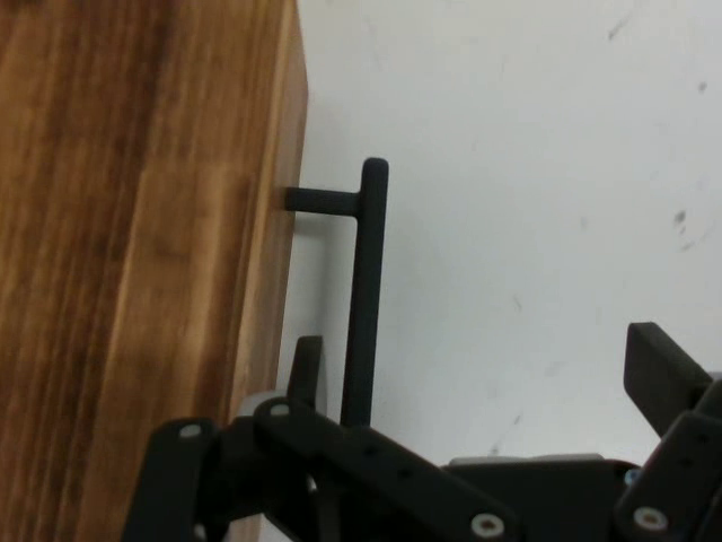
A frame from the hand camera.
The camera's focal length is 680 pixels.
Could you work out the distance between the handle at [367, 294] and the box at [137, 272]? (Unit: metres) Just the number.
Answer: 0.12
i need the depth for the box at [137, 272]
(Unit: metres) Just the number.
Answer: 0.28
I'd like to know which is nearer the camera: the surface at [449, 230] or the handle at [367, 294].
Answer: handle at [367, 294]
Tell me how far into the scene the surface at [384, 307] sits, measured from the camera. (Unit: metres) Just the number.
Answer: 0.41
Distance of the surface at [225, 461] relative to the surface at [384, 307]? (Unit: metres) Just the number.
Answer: 0.29
